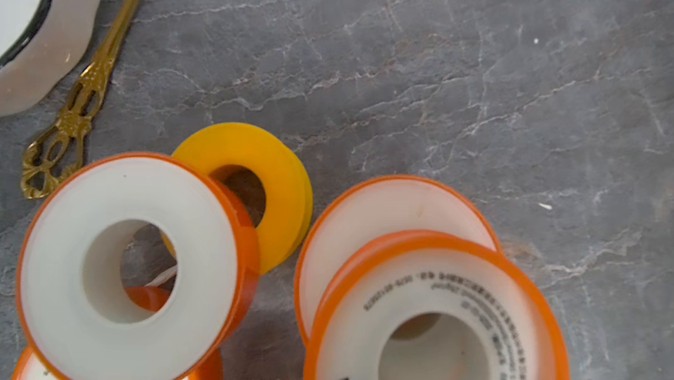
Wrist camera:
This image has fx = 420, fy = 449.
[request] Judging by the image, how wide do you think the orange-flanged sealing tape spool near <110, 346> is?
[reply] 0.071 metres.
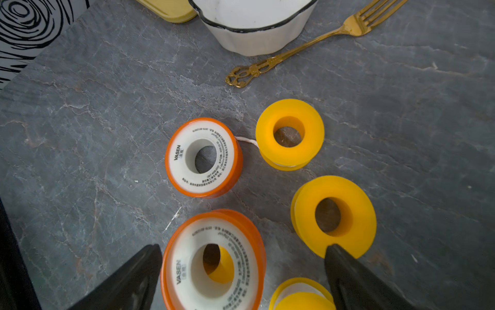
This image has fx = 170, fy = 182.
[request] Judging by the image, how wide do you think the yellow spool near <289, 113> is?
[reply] 0.060 metres.
